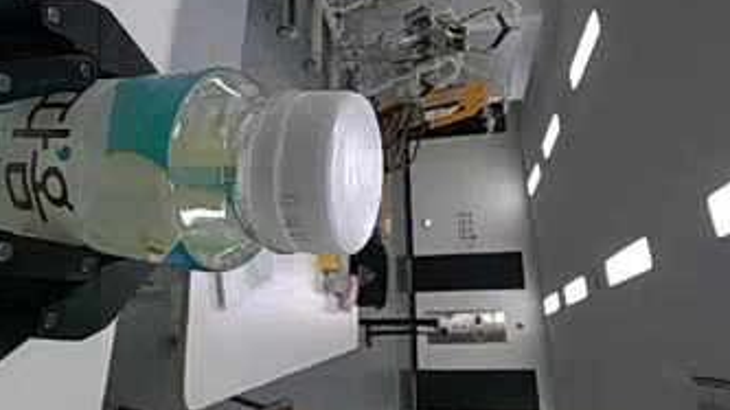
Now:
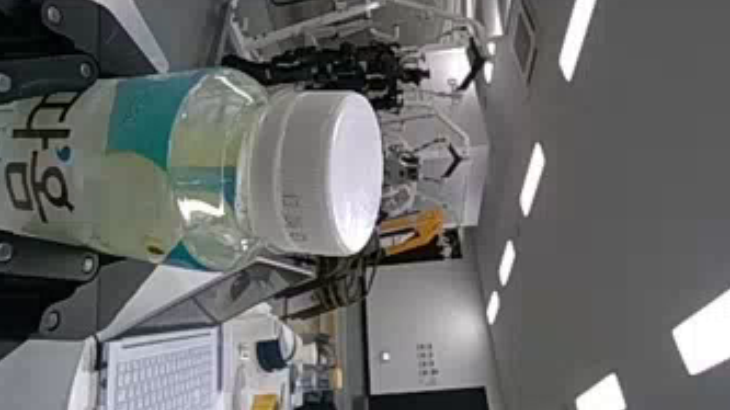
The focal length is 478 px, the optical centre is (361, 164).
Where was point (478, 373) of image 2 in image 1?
[516, 239]
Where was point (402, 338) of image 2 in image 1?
[443, 207]
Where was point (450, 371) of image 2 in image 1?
[488, 237]
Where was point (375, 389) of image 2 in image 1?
[418, 251]
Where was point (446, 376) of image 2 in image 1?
[484, 240]
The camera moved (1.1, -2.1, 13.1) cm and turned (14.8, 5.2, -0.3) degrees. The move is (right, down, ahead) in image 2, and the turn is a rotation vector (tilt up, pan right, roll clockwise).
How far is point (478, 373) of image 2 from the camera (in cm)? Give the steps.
Match in image 1: (516, 239)
Lens distortion: small
Corrected for the turn = (516, 239) rotated by (-14.8, -5.2, 0.3) degrees = (478, 371)
Disparity in y = 371 - 373 = -2 px, too small to triangulate
Depth by eye ≈ 796.9 cm
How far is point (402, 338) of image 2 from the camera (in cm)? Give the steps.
Match in image 1: (443, 207)
Lens distortion: small
Corrected for the turn = (443, 207) rotated by (-14.8, -5.2, 0.3) degrees = (402, 337)
Disparity in y = 337 - 338 = -1 px, too small to triangulate
Depth by eye ≈ 813.0 cm
